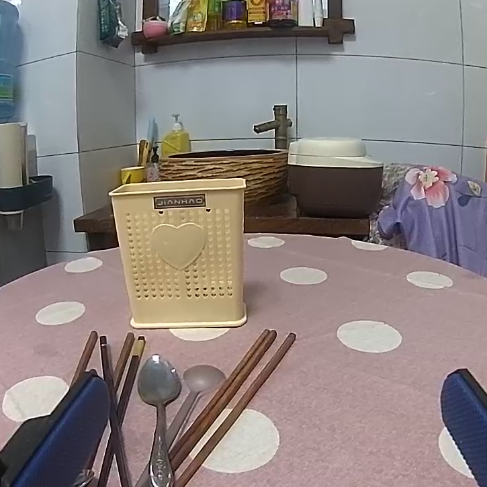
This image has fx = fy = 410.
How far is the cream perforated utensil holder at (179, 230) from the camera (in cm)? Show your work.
Physical span ≈ 13.3 cm
Edge pixels: (121, 257), (243, 251)
Apparent span = √((243 − 121)² + (257 − 251)²) = 122 px
Distance from the camera = focal length × physical span / apparent span = 410 × 13.3 / 122 = 44.7 cm
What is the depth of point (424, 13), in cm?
120.2
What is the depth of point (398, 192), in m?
0.993
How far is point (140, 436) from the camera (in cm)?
27.8
